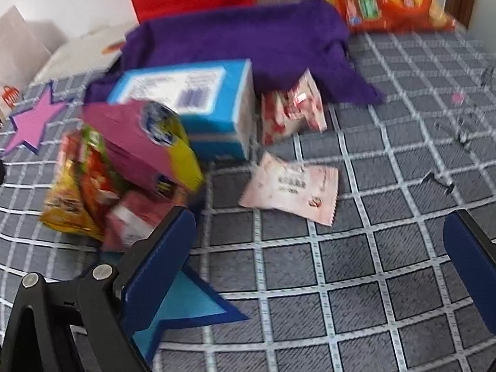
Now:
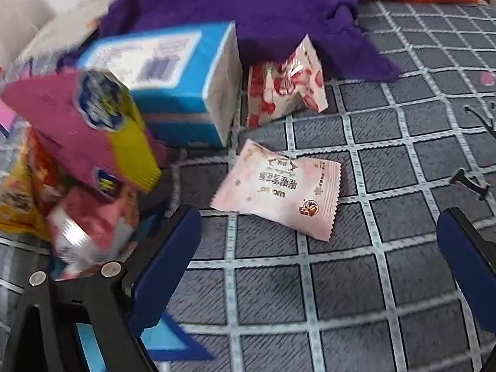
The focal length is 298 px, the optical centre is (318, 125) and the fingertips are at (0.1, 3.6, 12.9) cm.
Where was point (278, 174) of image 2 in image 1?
[292, 177]
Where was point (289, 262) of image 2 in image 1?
[302, 241]
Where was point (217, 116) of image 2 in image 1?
[242, 135]
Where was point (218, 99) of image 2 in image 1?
[243, 122]
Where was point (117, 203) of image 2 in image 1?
[171, 201]
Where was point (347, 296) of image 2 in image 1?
[346, 264]
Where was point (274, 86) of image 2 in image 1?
[283, 111]
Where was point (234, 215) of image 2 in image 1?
[257, 210]
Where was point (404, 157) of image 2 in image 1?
[386, 164]
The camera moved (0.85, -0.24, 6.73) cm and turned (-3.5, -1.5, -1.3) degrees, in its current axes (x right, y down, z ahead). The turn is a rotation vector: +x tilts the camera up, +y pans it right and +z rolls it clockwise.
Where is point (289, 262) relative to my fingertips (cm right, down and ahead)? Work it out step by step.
Same point in image 1: (302, 241)
Lens distortion: large, but it mostly cancels out here
Without the rotation = (302, 241) rotated by (3.5, 1.5, 1.3) degrees = (308, 220)
Disparity in y = 220 - 262 = -42 px
Pixels from centre = 220 - 125 = 95 px
Depth = (focal length * move down - pixels from centre * move ahead) / disparity = (298 * (-0.24) - 95 * 6.73) / (-42) = (-71.52 - 639.35) / (-42) = -710.87 / (-42) = 16.9 cm
Right of the camera: about -1.8 cm
Down from the camera: about 8.5 cm
From the fingertips = (right, down, depth) - fingertips = (-1.8, 8.5, 16.9) - (0.1, 3.6, 12.9) = (-1.9, 4.9, 4.0) cm
Would the fingertips close on that exact spot? no
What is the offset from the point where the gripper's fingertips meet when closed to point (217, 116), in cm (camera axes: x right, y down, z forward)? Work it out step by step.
Same point in image 1: (242, 135)
Lens distortion: too large to triangulate
Estimated depth: about 19.8 cm
Right of the camera: about -7.0 cm
Down from the camera: about -0.6 cm
From the fingertips = (right, down, depth) - fingertips = (-7.0, -0.6, 19.8) - (0.1, 3.6, 12.9) = (-7.1, -4.2, 6.9) cm
Would the fingertips close on that exact spot? no
